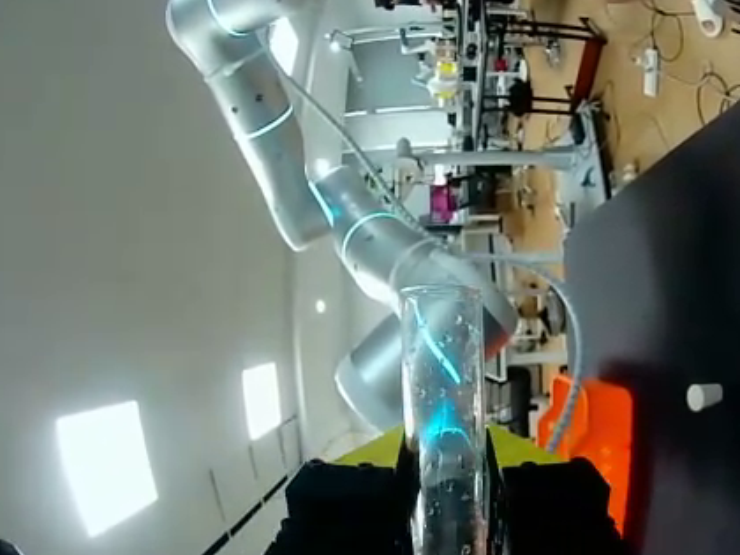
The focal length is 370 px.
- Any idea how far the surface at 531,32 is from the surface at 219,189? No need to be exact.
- 2.4 m
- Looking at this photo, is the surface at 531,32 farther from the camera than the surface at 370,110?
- no
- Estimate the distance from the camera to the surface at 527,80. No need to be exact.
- 3.5 m
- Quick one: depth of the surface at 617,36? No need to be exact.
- 1.4 m
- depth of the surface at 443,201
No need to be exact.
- 5.0 m
